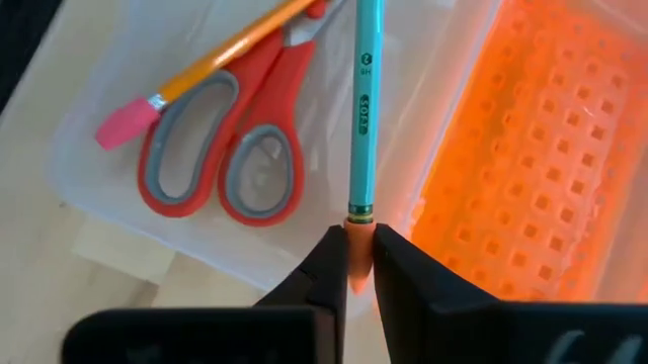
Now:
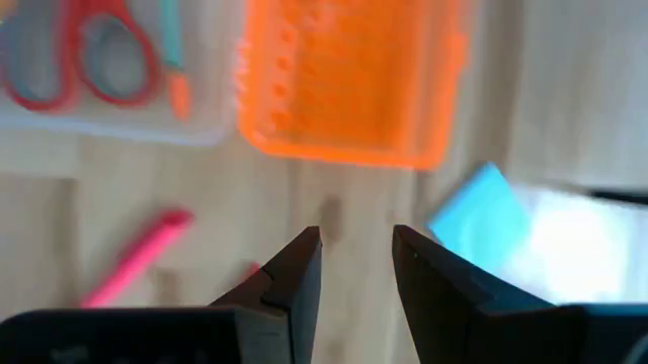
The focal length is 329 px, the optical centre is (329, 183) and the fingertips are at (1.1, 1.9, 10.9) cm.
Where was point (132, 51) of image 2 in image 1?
[282, 168]
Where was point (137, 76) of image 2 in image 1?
[278, 196]
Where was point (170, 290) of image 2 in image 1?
out of view
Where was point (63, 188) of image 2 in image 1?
[139, 291]
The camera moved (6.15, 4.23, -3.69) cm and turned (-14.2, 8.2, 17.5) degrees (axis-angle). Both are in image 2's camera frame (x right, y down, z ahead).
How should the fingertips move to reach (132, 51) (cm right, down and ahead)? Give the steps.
Same point in image 1: (282, 168)
Lens distortion: small
With the camera's turn undone = (282, 168) rotated by (14.2, -8.2, -17.5) degrees = (215, 107)
Disparity in x = 215 - 132 = 83 px
Pixels from centre = 215 - 329 = -114 px
Depth = (focal length * move right - pixels from centre * move ahead) / disparity = (329 * 6.15 - (-114) * (-3.69)) / 83 = (2023.35 - 420.66) / 83 = 1602.69 / 83 = 19.3 cm
Right of the camera ≈ -11.7 cm
Down from the camera ≈ -7.9 cm
From the fingertips = (right, down, depth) - fingertips = (-11.7, -7.9, 19.3) - (1.1, 1.9, 10.9) = (-12.8, -9.8, 8.4) cm
Between the fingers? no
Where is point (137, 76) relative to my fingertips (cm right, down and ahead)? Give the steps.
Same point in image 1: (278, 196)
Lens distortion: small
With the camera's turn undone = (278, 196) rotated by (14.2, -8.2, -17.5) degrees = (222, 137)
Disparity in x = 222 - 137 = 85 px
Pixels from centre = 222 - 329 = -107 px
Depth = (focal length * move right - pixels from centre * move ahead) / disparity = (329 * 6.15 - (-107) * (-3.69)) / 85 = (2023.35 - 394.83) / 85 = 1628.52 / 85 = 19.2 cm
Right of the camera ≈ -11.4 cm
Down from the camera ≈ -6.3 cm
From the fingertips = (right, down, depth) - fingertips = (-11.4, -6.3, 19.2) - (1.1, 1.9, 10.9) = (-12.5, -8.2, 8.3) cm
Between the fingers? no
